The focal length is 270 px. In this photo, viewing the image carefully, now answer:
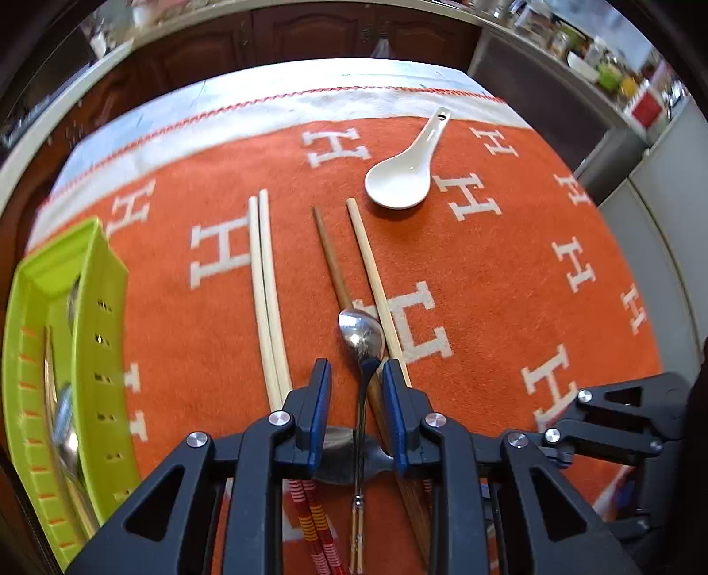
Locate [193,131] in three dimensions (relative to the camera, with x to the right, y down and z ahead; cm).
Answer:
(-15.2, -16.1, 19.0)

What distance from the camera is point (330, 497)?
10.5cm

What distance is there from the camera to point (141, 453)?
0.10m

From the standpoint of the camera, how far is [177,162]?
173mm

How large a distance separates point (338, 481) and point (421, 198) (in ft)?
0.55

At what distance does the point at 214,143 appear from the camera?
0.600 feet

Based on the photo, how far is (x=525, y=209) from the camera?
0.612 feet

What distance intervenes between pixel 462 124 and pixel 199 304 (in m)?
0.29

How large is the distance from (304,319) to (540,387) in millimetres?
148

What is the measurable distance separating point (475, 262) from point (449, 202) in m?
0.05

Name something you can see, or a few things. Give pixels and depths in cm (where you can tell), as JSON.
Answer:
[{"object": "steel spoon", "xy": [361, 339], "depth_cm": 12.4}, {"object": "dark chopstick", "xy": [330, 257], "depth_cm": 14.9}, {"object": "green tray", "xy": [102, 310]}, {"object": "light chopstick", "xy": [367, 261], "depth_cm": 14.8}, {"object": "orange cloth", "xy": [509, 274], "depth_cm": 15.9}, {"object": "white ceramic spoon", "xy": [405, 177], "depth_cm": 17.1}]

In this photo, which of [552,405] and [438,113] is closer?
[552,405]

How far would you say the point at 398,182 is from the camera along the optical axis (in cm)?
16.9

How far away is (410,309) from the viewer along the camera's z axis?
0.14m

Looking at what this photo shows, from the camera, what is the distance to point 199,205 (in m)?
0.16

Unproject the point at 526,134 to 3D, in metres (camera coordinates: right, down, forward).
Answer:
(0.225, -0.215, 0.248)

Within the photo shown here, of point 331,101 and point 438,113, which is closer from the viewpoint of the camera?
point 438,113

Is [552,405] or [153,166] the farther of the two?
[153,166]
